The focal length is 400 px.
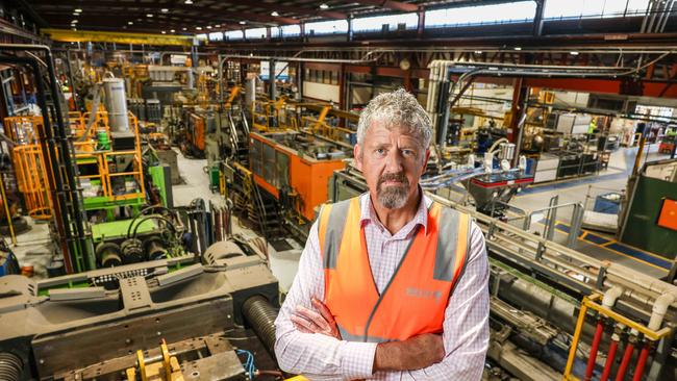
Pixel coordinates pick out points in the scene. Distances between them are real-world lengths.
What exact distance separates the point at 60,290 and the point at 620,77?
1229cm

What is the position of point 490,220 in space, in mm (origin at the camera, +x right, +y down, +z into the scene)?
(1810, 354, 4773)

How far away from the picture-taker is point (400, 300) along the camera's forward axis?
1.66m

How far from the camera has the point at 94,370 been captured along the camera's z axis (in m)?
3.31

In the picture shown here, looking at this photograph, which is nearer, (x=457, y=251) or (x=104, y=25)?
(x=457, y=251)

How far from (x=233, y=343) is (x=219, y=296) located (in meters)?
0.47

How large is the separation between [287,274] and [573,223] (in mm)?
5547

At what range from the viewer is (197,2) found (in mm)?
19125

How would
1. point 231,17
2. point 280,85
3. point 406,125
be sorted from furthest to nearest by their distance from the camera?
1. point 280,85
2. point 231,17
3. point 406,125

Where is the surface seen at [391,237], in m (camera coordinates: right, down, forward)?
(0.23, 0.20, 1.73)

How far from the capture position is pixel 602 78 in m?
10.7

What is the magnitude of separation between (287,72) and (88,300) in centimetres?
3356

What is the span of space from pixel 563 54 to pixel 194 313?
1218 cm

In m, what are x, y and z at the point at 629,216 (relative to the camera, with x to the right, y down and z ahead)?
(7.98, 0.70, 10.96)

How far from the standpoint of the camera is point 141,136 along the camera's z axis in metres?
12.8

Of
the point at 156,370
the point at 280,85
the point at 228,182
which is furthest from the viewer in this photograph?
the point at 280,85

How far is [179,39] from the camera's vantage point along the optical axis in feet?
89.1

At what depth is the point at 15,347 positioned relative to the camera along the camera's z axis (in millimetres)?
3244

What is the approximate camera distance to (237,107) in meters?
14.0

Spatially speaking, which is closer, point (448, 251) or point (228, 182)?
point (448, 251)

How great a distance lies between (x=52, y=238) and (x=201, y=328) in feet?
22.3

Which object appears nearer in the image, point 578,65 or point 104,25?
point 578,65

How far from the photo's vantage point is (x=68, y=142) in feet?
19.7
